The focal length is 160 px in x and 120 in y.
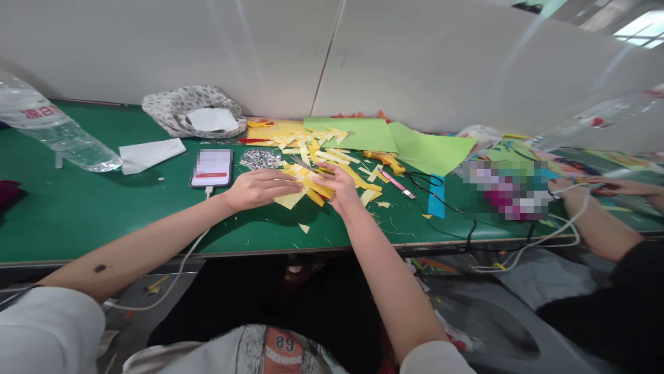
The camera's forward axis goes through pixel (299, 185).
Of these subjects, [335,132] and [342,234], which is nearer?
[342,234]

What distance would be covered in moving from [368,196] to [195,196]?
1.215ft

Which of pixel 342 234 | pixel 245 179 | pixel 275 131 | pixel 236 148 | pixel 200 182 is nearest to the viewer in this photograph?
pixel 245 179

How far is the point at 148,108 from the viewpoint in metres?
0.428

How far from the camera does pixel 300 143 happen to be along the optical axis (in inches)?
19.33

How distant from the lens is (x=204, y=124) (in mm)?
426

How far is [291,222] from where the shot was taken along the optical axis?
0.304 metres

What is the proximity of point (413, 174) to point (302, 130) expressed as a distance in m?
0.389

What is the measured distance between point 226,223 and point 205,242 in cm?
4.7

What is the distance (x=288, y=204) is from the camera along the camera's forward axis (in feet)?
0.870

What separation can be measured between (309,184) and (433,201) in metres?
0.337

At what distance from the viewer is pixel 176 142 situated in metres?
0.426

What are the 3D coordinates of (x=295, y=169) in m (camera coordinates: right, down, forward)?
(-0.007, -0.039, 0.303)

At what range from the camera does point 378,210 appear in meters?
0.357

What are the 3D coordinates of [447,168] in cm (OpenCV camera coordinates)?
(46.0, -6.8, 50.5)

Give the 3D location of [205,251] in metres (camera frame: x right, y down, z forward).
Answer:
(-0.147, 0.137, 0.254)

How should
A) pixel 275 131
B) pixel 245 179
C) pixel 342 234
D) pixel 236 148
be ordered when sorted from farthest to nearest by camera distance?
1. pixel 275 131
2. pixel 236 148
3. pixel 342 234
4. pixel 245 179

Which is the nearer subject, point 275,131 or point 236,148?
point 236,148

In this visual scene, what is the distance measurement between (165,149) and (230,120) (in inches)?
7.71

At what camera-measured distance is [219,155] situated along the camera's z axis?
40.8 centimetres

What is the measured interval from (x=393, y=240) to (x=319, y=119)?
551 mm

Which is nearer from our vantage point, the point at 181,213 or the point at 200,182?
the point at 181,213

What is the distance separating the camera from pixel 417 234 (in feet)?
1.075
